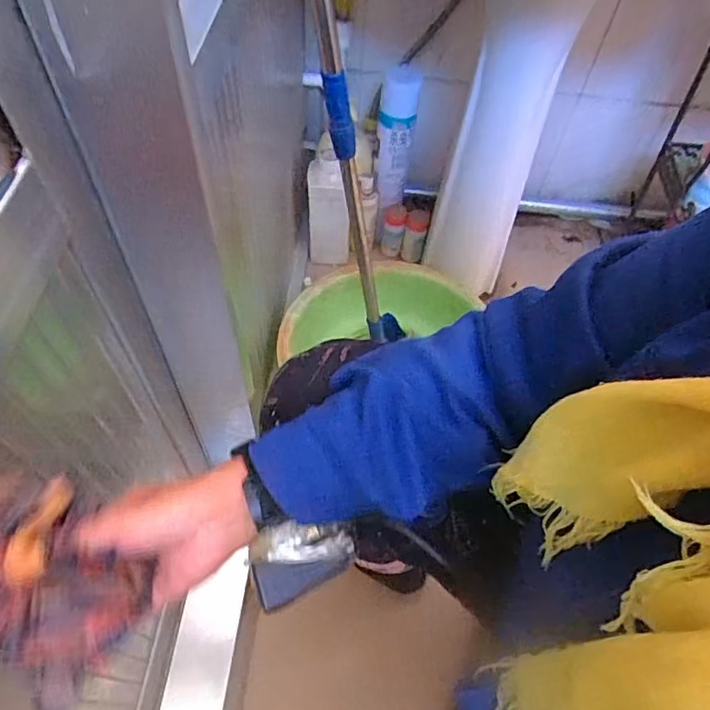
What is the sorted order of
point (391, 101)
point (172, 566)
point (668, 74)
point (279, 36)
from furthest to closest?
point (668, 74) → point (391, 101) → point (279, 36) → point (172, 566)

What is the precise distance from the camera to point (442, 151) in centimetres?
110.7

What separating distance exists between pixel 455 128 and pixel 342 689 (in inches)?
37.71

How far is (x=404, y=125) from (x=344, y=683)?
2.951 feet

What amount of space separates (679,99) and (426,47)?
54.9 centimetres

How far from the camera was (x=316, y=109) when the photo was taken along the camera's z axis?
1066mm

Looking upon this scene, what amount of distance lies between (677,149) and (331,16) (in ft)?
2.218

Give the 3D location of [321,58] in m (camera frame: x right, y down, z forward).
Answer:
(-0.057, -0.508, 0.960)

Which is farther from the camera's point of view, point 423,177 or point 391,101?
point 423,177

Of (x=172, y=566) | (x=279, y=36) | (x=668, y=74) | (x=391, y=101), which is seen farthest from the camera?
(x=668, y=74)

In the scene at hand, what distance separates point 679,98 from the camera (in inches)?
44.30

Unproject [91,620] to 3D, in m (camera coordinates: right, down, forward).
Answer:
(-0.158, 0.160, 0.337)

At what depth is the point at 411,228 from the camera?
3.627 ft

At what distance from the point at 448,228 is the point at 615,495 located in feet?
2.727

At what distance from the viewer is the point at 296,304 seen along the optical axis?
945 mm

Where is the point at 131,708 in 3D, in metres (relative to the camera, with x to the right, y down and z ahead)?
(-0.247, 0.391, 0.619)

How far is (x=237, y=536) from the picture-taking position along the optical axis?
14.49 inches

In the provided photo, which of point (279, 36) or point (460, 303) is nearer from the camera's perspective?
point (279, 36)

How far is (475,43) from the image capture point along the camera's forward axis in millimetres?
991

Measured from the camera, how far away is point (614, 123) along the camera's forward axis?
44.55 inches

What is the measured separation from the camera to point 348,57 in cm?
99.0

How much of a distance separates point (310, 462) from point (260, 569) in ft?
0.244

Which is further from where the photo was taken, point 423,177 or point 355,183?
point 423,177
